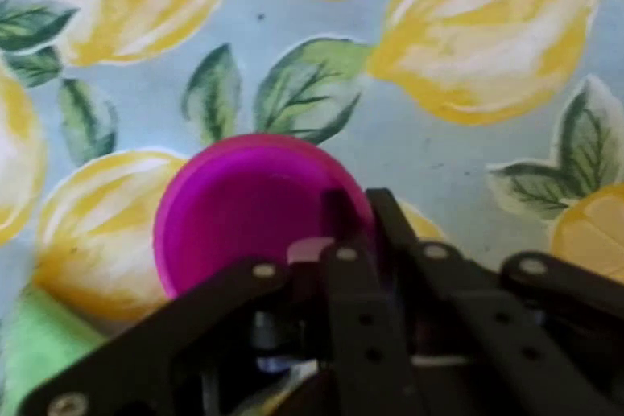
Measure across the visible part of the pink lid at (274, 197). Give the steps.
Actual size ≈ 5.8 cm
Opposite edges: (153, 232), (352, 176)
Size in the image = √((352 - 153)² + (232 - 176)²) = 207 px
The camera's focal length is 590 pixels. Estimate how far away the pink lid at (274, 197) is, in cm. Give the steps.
Distance = focal length · actual size / size in the image = 590 · 5.8 / 207 = 16.5 cm
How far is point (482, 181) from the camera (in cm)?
23.7
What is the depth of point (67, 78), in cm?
23.4
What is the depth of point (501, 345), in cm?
9.1
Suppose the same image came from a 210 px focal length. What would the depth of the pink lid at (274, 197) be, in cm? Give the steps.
Distance = focal length · actual size / size in the image = 210 · 5.8 / 207 = 5.9 cm
